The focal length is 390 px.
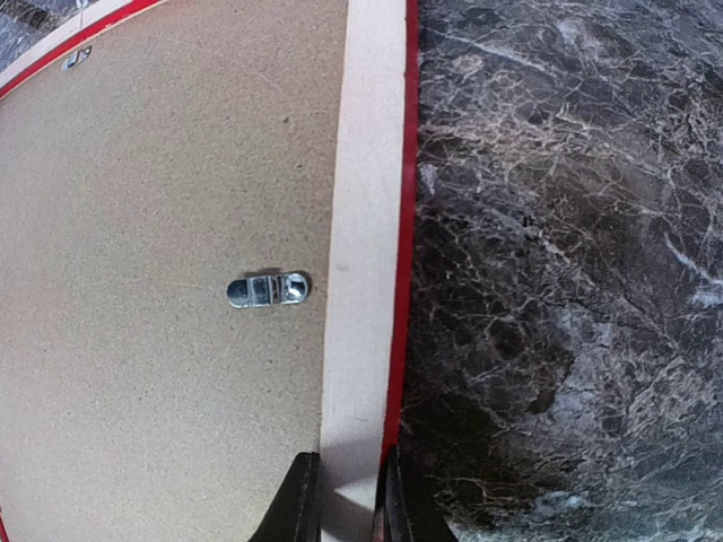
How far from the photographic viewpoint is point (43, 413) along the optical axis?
141mm

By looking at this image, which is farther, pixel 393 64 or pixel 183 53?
pixel 183 53

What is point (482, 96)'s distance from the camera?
96mm

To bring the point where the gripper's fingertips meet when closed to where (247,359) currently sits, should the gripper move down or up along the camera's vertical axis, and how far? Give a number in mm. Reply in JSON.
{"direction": "up", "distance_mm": 26}

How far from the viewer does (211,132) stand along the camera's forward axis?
116 millimetres

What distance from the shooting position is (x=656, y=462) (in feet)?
0.256

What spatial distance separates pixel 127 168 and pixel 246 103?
0.055m

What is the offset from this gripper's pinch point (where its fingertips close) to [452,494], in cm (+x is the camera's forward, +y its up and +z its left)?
(0.3, -1.2, -2.9)

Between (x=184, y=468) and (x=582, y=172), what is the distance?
0.155 m

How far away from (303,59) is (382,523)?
0.454 feet

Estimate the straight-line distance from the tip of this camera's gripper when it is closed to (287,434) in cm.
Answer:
2.2

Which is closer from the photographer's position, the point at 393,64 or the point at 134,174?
the point at 393,64

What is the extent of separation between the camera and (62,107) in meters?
0.145

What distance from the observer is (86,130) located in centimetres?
13.6

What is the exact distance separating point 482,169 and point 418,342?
49 millimetres

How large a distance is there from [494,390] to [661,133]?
8.7 centimetres

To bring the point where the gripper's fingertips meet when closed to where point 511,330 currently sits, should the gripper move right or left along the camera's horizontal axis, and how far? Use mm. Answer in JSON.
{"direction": "right", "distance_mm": 41}

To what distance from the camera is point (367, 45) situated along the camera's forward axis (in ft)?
0.332

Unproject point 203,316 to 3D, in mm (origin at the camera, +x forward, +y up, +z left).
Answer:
(113, -14, 46)

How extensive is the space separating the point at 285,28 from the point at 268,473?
14.4 cm

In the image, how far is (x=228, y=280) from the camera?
111 mm

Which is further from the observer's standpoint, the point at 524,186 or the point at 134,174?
the point at 134,174

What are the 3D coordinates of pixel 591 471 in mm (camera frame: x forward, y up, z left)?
(85, -56, -68)

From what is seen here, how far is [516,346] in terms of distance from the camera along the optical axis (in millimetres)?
93

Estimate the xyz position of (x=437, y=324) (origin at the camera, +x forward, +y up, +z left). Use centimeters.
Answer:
(10.0, -1.4, -2.3)
